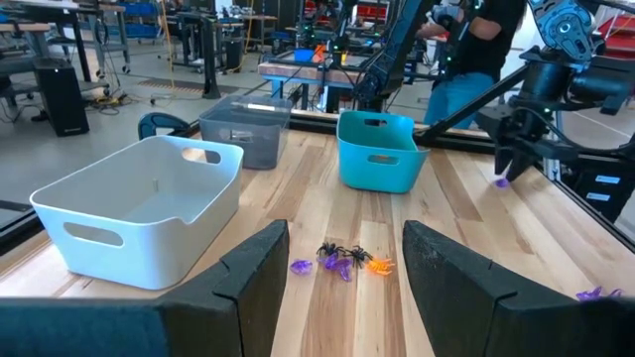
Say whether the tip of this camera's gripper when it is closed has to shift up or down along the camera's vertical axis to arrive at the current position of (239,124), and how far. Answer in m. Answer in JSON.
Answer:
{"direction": "up", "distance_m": 0.109}

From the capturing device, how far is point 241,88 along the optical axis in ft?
14.827

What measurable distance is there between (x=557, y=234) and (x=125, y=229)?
529 mm

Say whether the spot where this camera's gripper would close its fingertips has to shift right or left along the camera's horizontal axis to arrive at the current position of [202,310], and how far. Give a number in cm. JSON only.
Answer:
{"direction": "left", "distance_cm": 2.6}

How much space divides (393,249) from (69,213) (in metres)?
0.328

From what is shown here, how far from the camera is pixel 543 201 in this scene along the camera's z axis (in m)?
0.537

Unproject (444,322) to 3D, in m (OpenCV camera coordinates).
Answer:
(0.031, 0.035, 0.078)

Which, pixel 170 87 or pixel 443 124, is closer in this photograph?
pixel 443 124

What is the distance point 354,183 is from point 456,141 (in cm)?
35.5

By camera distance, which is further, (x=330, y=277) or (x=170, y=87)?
(x=170, y=87)

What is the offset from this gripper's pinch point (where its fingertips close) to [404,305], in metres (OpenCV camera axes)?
(0.072, 0.102, 0.202)

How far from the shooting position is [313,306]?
302 mm

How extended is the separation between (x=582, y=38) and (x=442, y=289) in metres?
0.539

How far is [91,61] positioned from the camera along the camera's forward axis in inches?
143.03

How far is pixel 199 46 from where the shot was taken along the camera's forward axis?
4.803 metres

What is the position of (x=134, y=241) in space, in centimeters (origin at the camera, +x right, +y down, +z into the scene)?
(-15.7, 5.1, 27.0)

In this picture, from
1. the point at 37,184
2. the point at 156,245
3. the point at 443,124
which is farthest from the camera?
the point at 37,184

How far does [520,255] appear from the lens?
0.398 metres

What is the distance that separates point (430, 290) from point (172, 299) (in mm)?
63

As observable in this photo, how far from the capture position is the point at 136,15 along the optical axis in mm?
4758

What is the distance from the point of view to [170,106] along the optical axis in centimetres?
388.9

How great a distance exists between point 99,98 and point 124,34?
1.681m

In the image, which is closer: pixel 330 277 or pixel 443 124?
pixel 330 277

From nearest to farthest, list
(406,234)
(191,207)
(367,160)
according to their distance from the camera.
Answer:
(406,234) → (191,207) → (367,160)

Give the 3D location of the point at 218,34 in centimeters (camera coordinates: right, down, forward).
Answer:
(-146.9, -214.1, 463.7)

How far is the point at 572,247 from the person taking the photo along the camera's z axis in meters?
0.423

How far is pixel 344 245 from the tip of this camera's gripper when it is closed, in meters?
0.285
